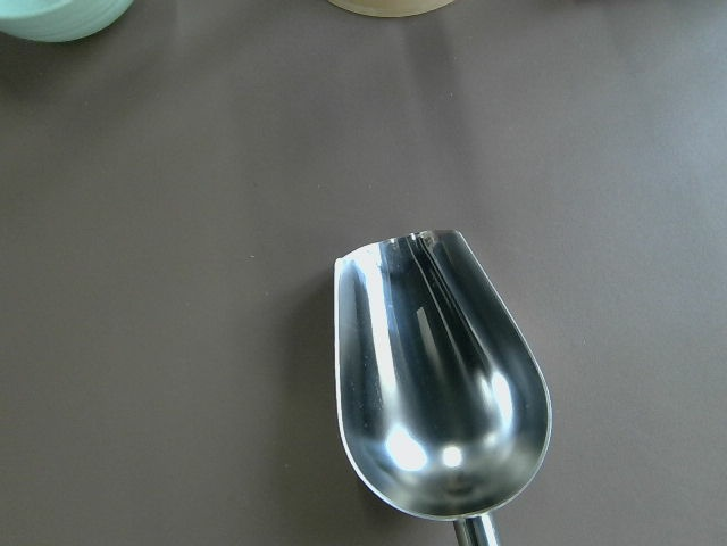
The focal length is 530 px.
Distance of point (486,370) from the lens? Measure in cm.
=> Around 25.4 centimetres.
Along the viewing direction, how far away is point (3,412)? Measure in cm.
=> Around 30.2 centimetres.
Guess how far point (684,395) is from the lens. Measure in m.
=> Around 0.271 metres.
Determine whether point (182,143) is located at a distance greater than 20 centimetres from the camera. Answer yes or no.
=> Yes.
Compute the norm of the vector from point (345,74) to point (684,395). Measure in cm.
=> Around 26.2 centimetres.
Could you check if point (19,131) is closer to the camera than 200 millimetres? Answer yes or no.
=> No.
